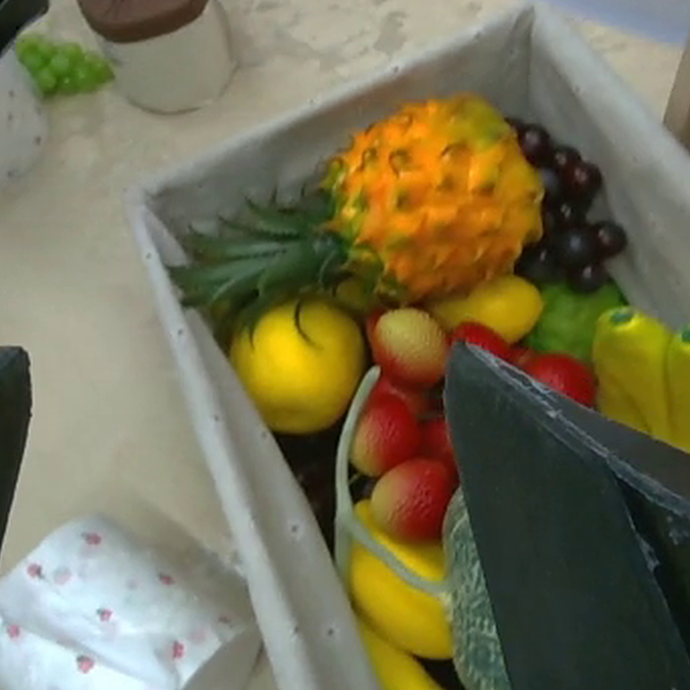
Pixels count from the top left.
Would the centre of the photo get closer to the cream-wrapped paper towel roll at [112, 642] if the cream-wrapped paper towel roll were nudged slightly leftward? no
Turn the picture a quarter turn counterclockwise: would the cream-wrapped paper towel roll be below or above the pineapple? below
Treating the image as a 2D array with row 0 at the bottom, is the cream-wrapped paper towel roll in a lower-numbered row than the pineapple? yes
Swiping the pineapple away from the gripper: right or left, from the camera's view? right
